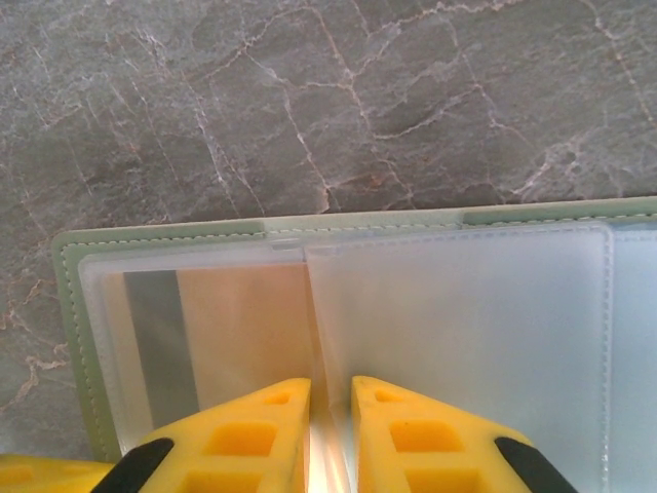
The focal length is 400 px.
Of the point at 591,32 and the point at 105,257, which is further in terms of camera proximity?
the point at 105,257

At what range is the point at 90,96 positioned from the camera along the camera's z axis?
0.319ft

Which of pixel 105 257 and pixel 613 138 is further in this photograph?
pixel 105 257

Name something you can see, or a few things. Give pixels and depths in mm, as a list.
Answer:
- tan-orange card (241,329): 93 mm

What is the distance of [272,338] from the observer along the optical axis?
9.1 centimetres

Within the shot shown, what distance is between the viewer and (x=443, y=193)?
0.08 metres

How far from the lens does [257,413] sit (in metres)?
0.07

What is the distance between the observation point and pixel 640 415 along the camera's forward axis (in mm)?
81

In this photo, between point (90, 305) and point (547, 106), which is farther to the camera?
point (90, 305)

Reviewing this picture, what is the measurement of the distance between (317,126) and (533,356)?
65mm

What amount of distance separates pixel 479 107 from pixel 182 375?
92 millimetres

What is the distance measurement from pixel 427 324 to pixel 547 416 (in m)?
0.03

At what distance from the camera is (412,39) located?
79mm

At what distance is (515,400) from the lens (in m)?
0.08

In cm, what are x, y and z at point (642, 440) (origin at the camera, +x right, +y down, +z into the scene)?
(6.4, 4.1, 8.2)

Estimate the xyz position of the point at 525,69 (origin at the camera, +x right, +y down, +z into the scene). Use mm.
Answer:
(37, -33, 76)

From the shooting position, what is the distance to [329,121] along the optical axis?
0.282 feet

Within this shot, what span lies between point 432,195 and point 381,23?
0.04 m
